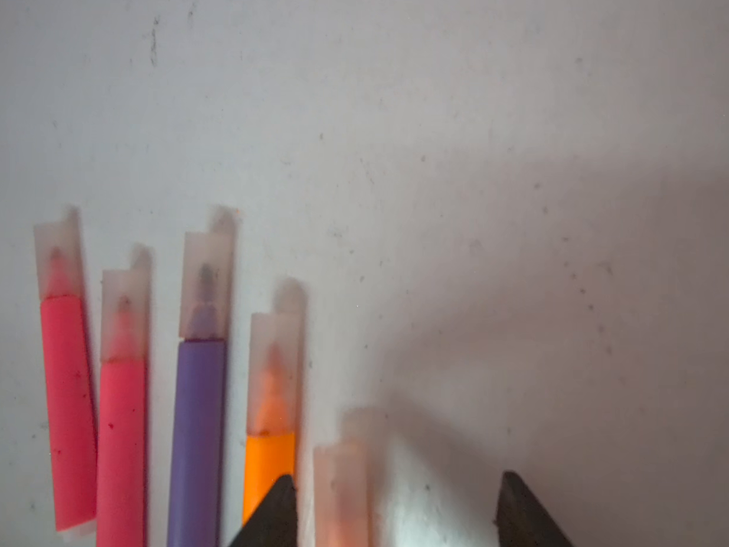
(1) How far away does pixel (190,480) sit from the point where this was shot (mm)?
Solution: 141 millimetres
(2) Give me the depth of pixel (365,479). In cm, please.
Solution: 12.0 centimetres
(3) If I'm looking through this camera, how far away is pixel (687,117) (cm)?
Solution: 8.5 centimetres
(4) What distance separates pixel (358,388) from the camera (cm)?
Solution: 12.3 centimetres
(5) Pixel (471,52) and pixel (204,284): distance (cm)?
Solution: 11.3 centimetres
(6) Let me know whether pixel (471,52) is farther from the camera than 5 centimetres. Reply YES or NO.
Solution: YES
